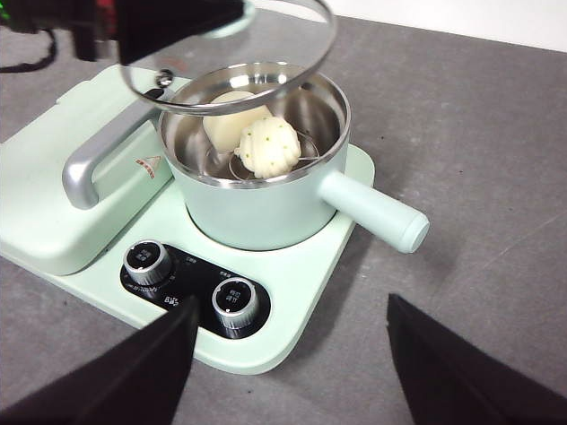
What's the length of the vector from the point at (119, 281) to the open mint-green steamer seen at (266, 208)? (Unit: inches)

about 6 inches

Determine the distance from the buns seen at (249, 138) to the point at (455, 161). (Unit: inches)

about 11 inches

Tell me how far it is between the point at (228, 333) and the point at (140, 53). (Unit: inches)

about 8 inches

Tell me the distance from the viewpoint to the buns seen at (249, 138). (Unit: inches)

about 14 inches

Report the depth value at the open mint-green steamer seen at (266, 208). (Unit: inches)

about 12 inches

Estimate the distance from the camera to the point at (140, 53). (Unit: inches)

about 11 inches

Measure the straight-line distance from the point at (103, 109) to the point at (449, 110). (Unit: inches)

about 17 inches

